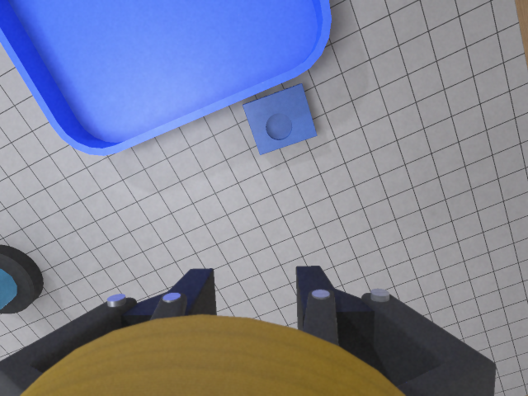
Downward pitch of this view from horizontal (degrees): 70
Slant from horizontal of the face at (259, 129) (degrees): 0
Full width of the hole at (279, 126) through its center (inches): 1.1
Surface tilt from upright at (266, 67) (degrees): 90
